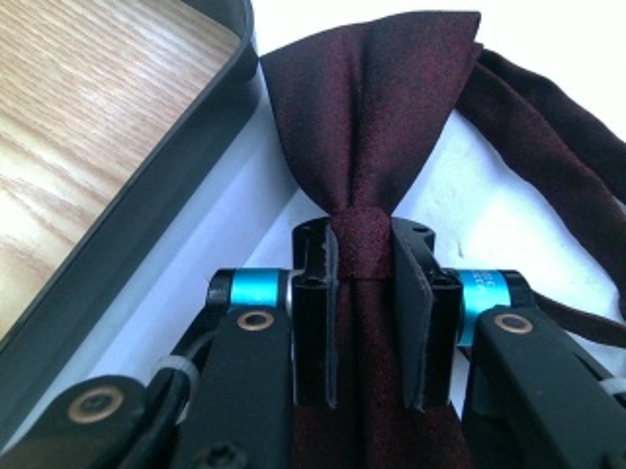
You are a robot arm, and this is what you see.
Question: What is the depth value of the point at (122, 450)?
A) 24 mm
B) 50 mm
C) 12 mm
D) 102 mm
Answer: B

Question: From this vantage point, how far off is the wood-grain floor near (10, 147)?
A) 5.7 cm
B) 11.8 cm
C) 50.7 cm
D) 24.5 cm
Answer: B

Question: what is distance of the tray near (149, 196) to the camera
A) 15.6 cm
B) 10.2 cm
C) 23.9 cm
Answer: B

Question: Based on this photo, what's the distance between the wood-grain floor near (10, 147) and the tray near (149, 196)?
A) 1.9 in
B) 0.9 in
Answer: A

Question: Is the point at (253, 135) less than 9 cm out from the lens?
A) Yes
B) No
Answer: B

